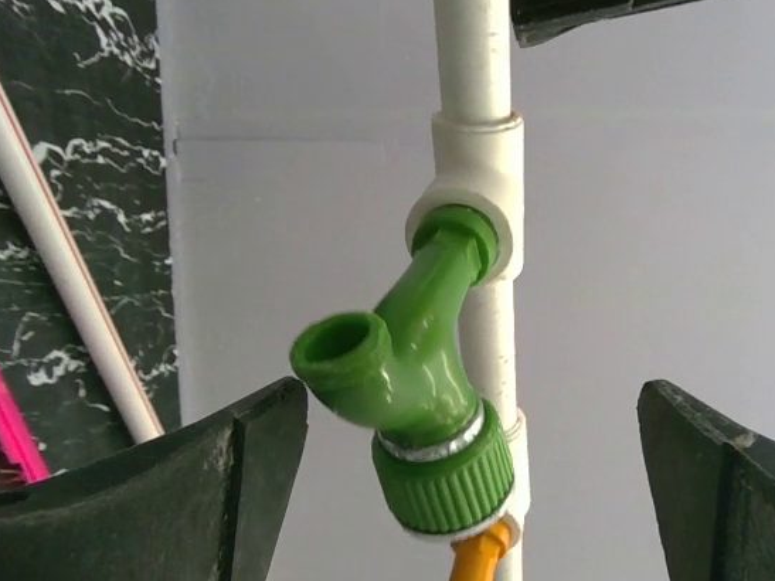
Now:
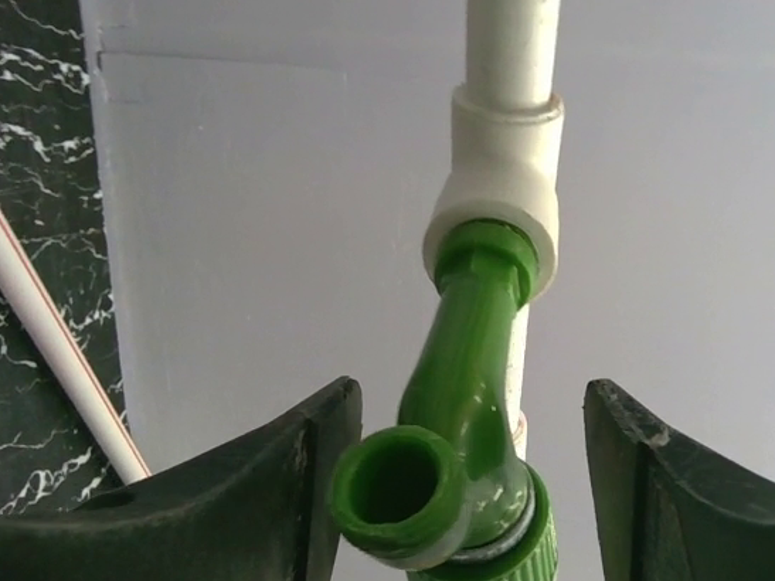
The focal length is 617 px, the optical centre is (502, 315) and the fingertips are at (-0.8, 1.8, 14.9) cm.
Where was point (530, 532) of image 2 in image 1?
[478, 439]
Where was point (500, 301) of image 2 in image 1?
[459, 261]
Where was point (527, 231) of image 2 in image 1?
[487, 213]
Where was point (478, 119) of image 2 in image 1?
[449, 133]
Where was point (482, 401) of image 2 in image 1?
[428, 326]
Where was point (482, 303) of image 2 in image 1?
[442, 261]
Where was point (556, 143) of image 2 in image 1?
[517, 150]
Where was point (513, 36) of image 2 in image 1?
[470, 63]
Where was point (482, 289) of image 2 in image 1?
[443, 252]
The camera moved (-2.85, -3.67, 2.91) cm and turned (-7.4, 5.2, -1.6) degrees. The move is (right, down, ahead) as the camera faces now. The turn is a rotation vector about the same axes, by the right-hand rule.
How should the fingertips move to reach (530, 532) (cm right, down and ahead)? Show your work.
In image 1: (478, 439)
Lens distortion: small
With the camera's turn undone = (478, 439) rotated by (7.4, -5.2, 1.6) degrees = (420, 357)
Disparity in y = 357 − 532 = -175 px
Pixels from centre = 357 − 315 = 42 px
Depth = (focal length × move down − pixels from centre × move ahead) / disparity = (617 × (-3.67) − 42 × 2.91) / (-175) = (-2264.39 − 122.22) / (-175) = -2386.61 / (-175) = 13.6 cm
Right of the camera = (x − centre x) × depth / focal length = (530 − 502) × 13.6 / 617 = 0.6 cm
Down from the camera = (y − centre y) × depth / focal length = (532 − 315) × 13.6 / 617 = 4.8 cm
Offset = (right, down, depth) − fingertips = (0.6, 4.8, 13.6) − (-0.8, 1.8, 14.9) = (1.4, 3.0, -1.3) cm
Is that point where the fingertips would close? maybe
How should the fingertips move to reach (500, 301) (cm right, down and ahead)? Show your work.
In image 1: (459, 261)
Lens distortion: small
With the camera's turn undone = (459, 261) rotated by (7.4, -5.2, 1.6) degrees = (403, 176)
Disparity in y = 176 − 301 = -125 px
Pixels from centre = 176 − 315 = -139 px
Depth = (focal length × move down − pixels from centre × move ahead) / disparity = (617 × (-3.67) − (-139) × 2.91) / (-125) = (-2264.39 − (-404.49)) / (-125) = -1859.9 / (-125) = 14.9 cm
Right of the camera = (x − centre x) × depth / focal length = (500 − 502) × 14.9 / 617 = 0.0 cm
Down from the camera = (y − centre y) × depth / focal length = (301 − 315) × 14.9 / 617 = -0.3 cm
Offset = (right, down, depth) − fingertips = (0.0, -0.3, 14.9) − (-0.8, 1.8, 14.9) = (0.8, -2.1, 0.0) cm
Is that point where the fingertips would close? no
